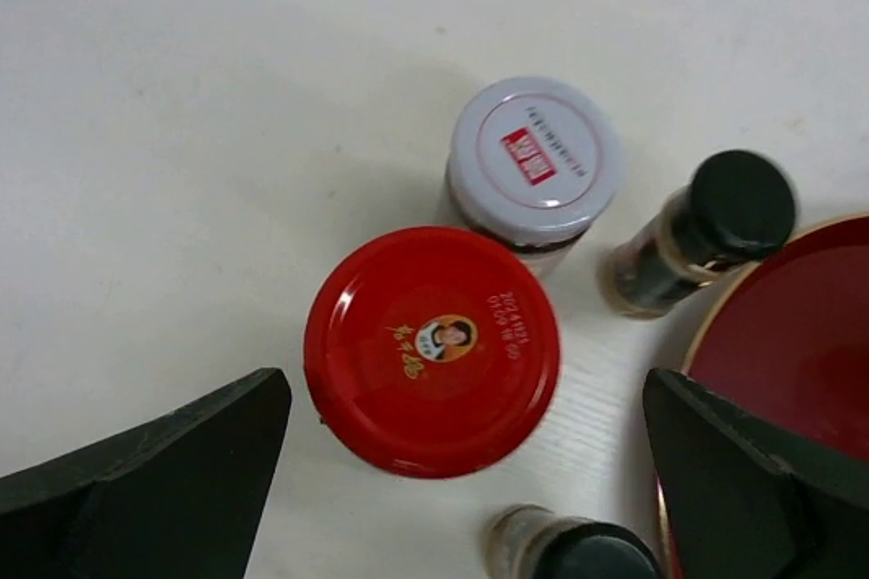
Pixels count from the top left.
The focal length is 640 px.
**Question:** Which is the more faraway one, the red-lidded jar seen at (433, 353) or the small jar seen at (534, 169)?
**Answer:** The small jar.

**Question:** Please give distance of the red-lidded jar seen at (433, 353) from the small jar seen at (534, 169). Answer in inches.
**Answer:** 3.6 in.

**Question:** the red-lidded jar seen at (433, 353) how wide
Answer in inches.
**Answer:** 2.5 in.

